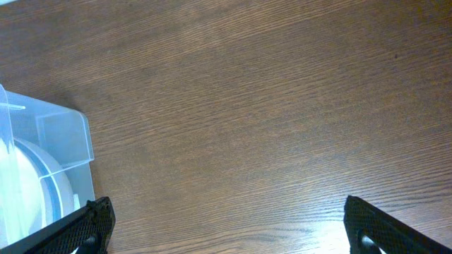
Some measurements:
How far left/right must the TCP travel to sit in line with the container near (55, 127)? Round it.
10 in left.
How much reach is still needed along the approach axis to get level with the container near (55, 127)? Round it.
9 in or so.
